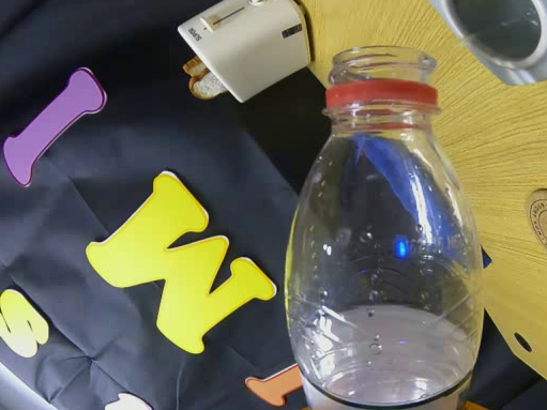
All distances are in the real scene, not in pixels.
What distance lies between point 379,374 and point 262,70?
46.2 cm

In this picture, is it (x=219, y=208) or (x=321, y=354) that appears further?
(x=219, y=208)

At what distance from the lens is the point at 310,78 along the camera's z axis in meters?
0.616

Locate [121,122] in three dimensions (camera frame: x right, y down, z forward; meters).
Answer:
(-0.342, -0.211, 0.677)

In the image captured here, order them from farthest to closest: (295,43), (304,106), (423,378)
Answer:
(304,106)
(295,43)
(423,378)

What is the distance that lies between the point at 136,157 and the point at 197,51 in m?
0.340

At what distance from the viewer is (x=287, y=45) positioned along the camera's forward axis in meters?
0.424

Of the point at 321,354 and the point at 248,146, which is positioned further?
the point at 248,146

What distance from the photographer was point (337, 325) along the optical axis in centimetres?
8.3

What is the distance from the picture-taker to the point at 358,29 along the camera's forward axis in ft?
1.100

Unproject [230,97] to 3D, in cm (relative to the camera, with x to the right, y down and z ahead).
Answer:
(-9.5, -23.3, 63.6)

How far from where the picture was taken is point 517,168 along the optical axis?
23.6cm

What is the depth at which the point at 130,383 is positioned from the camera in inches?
28.89

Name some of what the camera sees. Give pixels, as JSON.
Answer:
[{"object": "clear water bottle", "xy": [384, 303]}]

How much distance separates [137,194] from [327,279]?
660 millimetres

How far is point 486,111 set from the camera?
23.3 cm

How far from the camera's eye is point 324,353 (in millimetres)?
85

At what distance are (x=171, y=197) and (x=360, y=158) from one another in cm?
61.5
